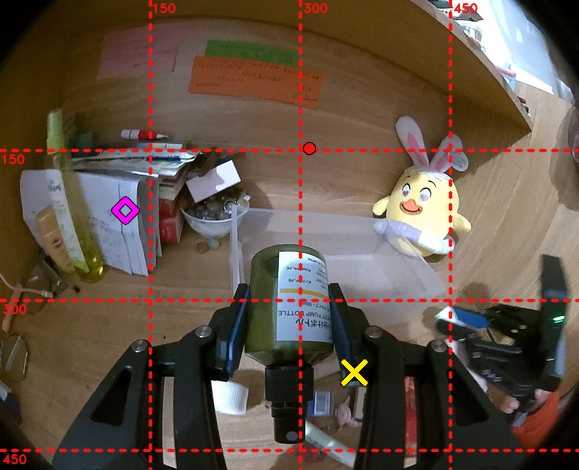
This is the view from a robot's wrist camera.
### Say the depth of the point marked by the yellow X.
About 0.061 meters from the camera.

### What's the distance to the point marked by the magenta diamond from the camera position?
Roughly 0.187 meters from the viewpoint.

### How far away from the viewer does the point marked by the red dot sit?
About 0.367 meters.

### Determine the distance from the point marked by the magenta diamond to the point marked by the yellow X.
approx 0.243 meters

